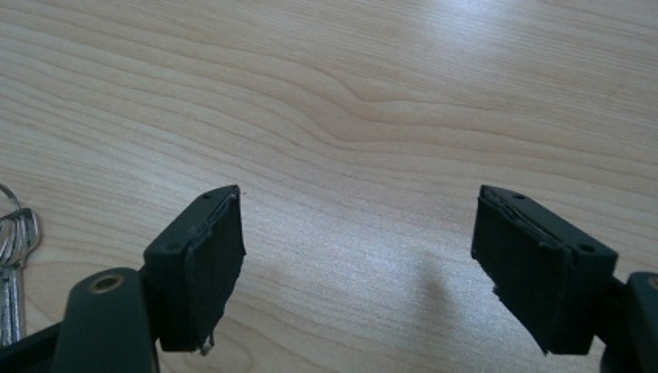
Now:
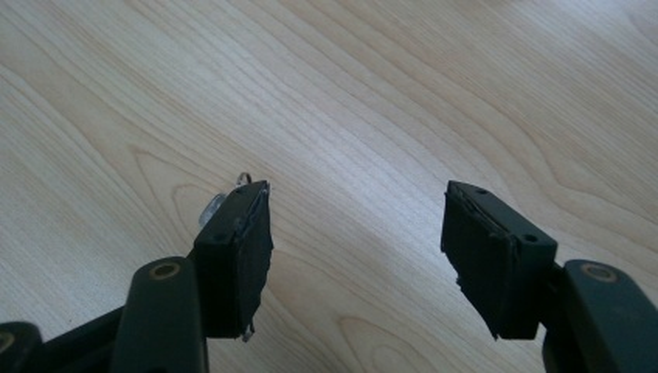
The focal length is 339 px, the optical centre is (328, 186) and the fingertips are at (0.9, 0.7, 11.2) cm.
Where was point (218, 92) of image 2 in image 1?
out of view
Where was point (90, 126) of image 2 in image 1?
out of view
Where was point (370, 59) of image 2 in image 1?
[150, 56]
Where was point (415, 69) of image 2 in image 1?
[197, 50]
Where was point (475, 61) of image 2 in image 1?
[259, 30]
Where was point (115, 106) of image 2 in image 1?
out of view
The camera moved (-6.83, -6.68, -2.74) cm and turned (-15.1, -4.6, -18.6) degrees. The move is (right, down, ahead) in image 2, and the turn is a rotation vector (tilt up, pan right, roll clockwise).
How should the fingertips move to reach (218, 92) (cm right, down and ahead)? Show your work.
Match in image 1: out of view, so can't triangulate
Estimated depth ≈ 17.4 cm
Right of the camera = (x - centre x) · depth / focal length = (218 - 328) · 17.4 / 339 = -5.6 cm
Down from the camera = (y - centre y) · depth / focal length = (92 - 186) · 17.4 / 339 = -4.8 cm
Offset = (right, down, depth) - fingertips = (-5.6, -4.8, 17.4) - (0.9, 0.7, 11.2) = (-6.5, -5.5, 6.2) cm
Between the fingers? no
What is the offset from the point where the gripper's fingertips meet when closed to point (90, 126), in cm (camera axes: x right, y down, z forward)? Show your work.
Match in image 1: out of view, so can't triangulate
Estimated depth ≈ 16.9 cm
Right of the camera = (x - centre x) · depth / focal length = (90 - 328) · 16.9 / 339 = -11.9 cm
Down from the camera = (y - centre y) · depth / focal length = (126 - 186) · 16.9 / 339 = -3.0 cm
Offset = (right, down, depth) - fingertips = (-11.9, -3.0, 16.9) - (0.9, 0.7, 11.2) = (-12.8, -3.7, 5.7) cm
Between the fingers? no
